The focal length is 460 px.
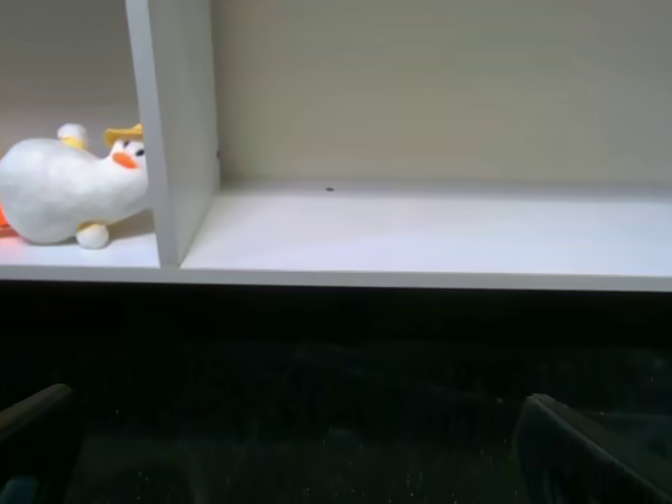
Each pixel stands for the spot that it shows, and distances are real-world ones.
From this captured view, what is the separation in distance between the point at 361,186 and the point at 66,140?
26.7cm

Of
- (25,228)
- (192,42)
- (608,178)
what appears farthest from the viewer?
(608,178)

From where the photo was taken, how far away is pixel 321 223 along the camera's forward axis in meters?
0.39

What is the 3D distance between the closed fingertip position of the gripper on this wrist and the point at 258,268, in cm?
22.2

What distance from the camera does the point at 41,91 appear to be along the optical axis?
1.334ft

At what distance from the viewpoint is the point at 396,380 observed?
353mm

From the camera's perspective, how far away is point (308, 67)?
42.7 cm

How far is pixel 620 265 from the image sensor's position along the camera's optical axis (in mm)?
345

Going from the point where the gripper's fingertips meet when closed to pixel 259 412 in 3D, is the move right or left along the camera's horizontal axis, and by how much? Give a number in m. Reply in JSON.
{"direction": "left", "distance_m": 0.046}

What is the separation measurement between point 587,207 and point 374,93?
0.734 feet

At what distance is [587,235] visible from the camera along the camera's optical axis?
386 mm

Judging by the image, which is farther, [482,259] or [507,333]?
[507,333]

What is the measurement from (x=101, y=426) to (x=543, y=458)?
296mm

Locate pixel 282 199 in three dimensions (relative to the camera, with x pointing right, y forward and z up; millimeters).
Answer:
(-51, 429, 49)

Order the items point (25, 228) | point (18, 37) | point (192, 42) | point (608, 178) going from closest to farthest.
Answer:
1. point (25, 228)
2. point (192, 42)
3. point (18, 37)
4. point (608, 178)

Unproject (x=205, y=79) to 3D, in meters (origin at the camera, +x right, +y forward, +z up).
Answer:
(-0.112, 0.383, 0.147)

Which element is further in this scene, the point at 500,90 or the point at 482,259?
the point at 500,90

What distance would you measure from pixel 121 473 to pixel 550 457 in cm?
26.3

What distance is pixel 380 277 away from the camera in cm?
32.1

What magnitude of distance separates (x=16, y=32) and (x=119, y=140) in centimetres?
17.7

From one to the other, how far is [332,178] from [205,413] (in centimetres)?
26.7

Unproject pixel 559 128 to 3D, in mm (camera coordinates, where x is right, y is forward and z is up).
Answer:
(217, 466, 121)

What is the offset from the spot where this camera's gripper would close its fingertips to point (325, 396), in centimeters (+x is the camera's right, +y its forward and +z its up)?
(0.0, 23.5, -7.4)

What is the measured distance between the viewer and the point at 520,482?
28.1 cm

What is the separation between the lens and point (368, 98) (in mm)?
444

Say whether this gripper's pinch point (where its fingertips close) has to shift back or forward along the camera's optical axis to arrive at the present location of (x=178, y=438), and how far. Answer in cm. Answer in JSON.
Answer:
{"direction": "forward", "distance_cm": 19.1}

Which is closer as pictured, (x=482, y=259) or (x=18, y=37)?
(x=482, y=259)
